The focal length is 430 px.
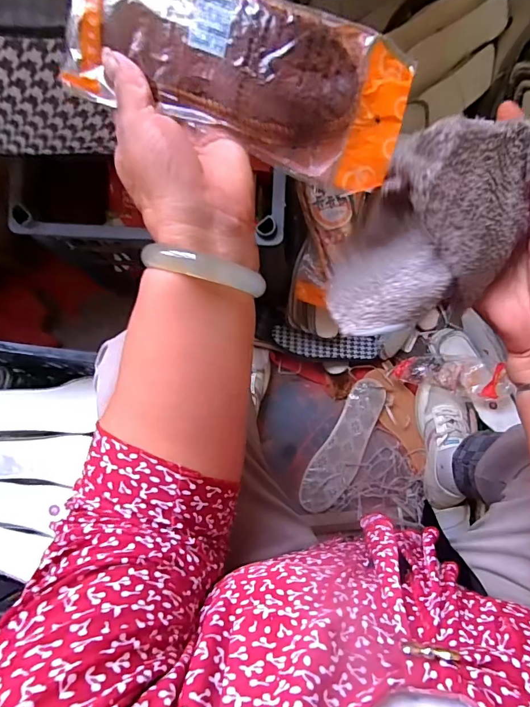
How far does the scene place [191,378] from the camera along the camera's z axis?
0.27 metres

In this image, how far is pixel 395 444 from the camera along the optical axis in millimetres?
762

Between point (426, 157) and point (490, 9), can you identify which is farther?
point (490, 9)

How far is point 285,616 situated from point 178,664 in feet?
0.19

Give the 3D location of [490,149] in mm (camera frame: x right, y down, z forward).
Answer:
(135, -114, 260)

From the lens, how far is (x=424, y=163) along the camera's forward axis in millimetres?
268

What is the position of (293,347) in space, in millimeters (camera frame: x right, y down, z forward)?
(59, 3, 764)

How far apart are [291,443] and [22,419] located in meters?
0.42

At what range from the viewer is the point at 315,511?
0.73 meters

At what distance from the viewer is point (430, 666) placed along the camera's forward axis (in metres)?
0.17

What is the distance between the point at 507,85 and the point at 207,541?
0.88m

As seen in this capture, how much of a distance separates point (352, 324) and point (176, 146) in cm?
14.2

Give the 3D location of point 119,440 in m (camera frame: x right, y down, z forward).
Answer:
(-0.089, 0.061, 0.281)

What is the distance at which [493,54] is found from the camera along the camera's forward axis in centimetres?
77.3

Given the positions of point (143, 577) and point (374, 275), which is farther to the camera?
point (374, 275)

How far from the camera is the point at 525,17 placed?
0.73 m

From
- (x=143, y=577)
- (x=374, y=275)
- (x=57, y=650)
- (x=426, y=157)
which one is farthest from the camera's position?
(x=374, y=275)

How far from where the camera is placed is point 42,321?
87.6 centimetres

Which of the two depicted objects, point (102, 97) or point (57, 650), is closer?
point (57, 650)

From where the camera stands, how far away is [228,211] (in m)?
0.28

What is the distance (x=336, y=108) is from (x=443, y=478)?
57.4cm

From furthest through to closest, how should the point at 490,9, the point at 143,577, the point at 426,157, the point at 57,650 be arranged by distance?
the point at 490,9, the point at 426,157, the point at 143,577, the point at 57,650

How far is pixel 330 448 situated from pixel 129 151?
607 millimetres
